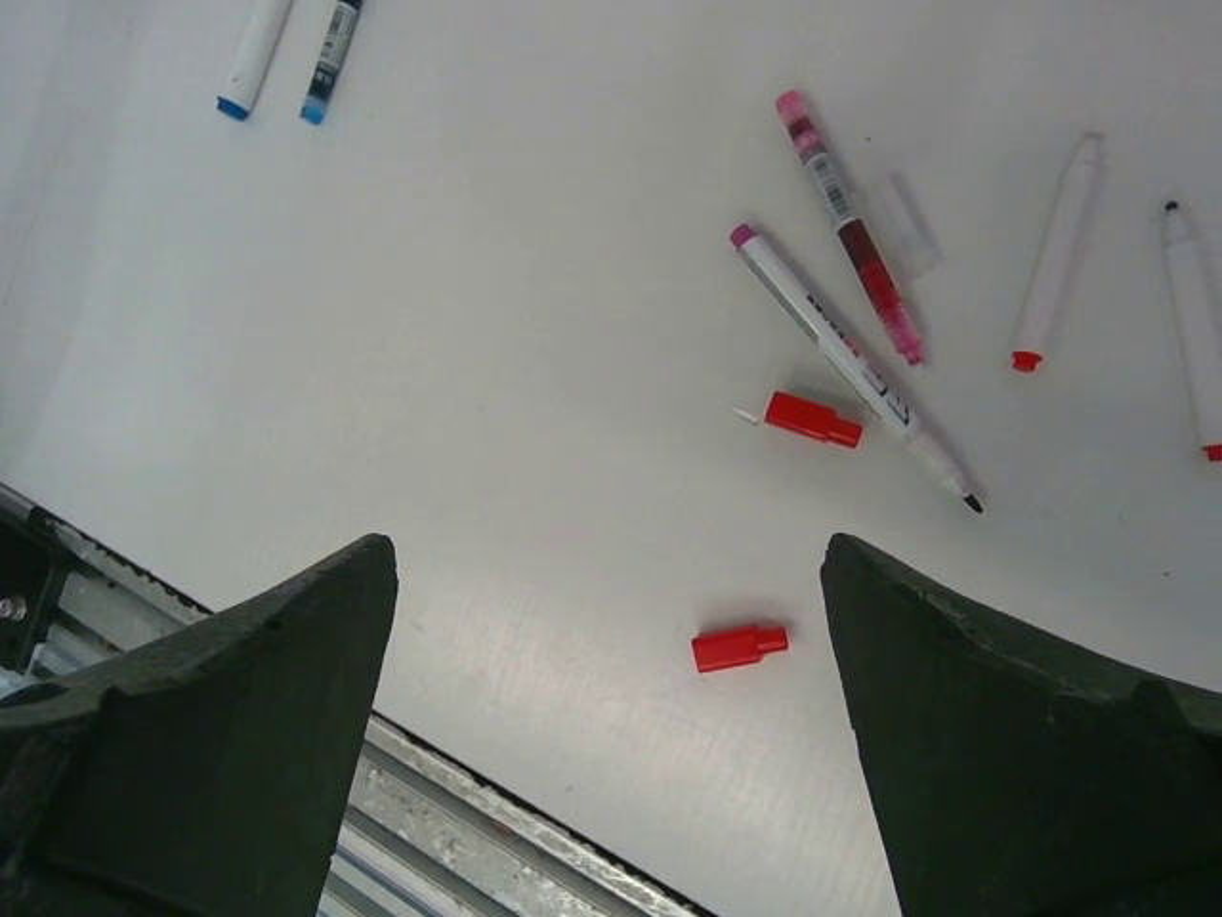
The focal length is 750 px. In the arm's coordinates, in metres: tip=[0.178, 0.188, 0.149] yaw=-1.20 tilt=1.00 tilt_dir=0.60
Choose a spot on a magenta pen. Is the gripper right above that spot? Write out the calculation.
Magenta pen: at (850, 226)
Where the gripper would land: (732, 527)
Gap right in the picture ≈ 0.046 m
Gap up in the picture ≈ 0.110 m
Picture right, in the arm's axes = (cos(yaw), sin(yaw)) = (cos(-1.20), sin(-1.20)) = (0.362, -0.932)
Picture up, in the arm's axes = (-sin(yaw), cos(yaw)) = (0.932, 0.362)
Move = gap right · picture right + gap up · picture up = 0.046 · (0.362, -0.932) + 0.110 · (0.932, 0.362) = (0.119, -0.003) m
New position = tip + move = (0.178, 0.188) + (0.119, -0.003) = (0.297, 0.185) m
Distance to move = √(0.119² + (-0.003)²) = 0.119 m
Lined up (within 0.02 m)? 0.119 ≥ 0.02, so no
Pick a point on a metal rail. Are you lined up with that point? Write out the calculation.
Metal rail: at (459, 841)
Where the gripper would land: (732, 527)
Gap right in the picture ≈ -0.116 m
Gap up in the picture ≈ -0.132 m
Picture right, in the arm's axes = (cos(yaw), sin(yaw)) = (cos(-1.20), sin(-1.20)) = (0.362, -0.932)
Picture up, in the arm's axes = (-sin(yaw), cos(yaw)) = (0.932, 0.362)
Move = gap right · picture right + gap up · picture up = -0.116 · (0.362, -0.932) + (-0.132) · (0.932, 0.362) = (-0.165, 0.060) m
New position = tip + move = (0.178, 0.188) + (-0.165, 0.060) = (0.013, 0.248) m
Distance to move = √((-0.165)² + 0.060²) = 0.176 m
Lined up (within 0.02 m)? 0.176 ≥ 0.02, so no
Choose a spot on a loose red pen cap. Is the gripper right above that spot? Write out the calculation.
Loose red pen cap: at (739, 648)
Where the gripper would land: (732, 527)
Gap right in the picture ≈ 0.005 m
Gap up in the picture ≈ -0.044 m
Picture right, in the arm's axes = (cos(yaw), sin(yaw)) = (cos(-1.20), sin(-1.20)) = (0.362, -0.932)
Picture up, in the arm's axes = (-sin(yaw), cos(yaw)) = (0.932, 0.362)
Move = gap right · picture right + gap up · picture up = 0.005 · (0.362, -0.932) + (-0.044) · (0.932, 0.362) = (-0.039, -0.021) m
New position = tip + move = (0.178, 0.188) + (-0.039, -0.021) = (0.139, 0.167) m
Distance to move = √((-0.039)² + (-0.021)²) = 0.044 m
Lined up (within 0.02 m)? 0.044 ≥ 0.02, so no
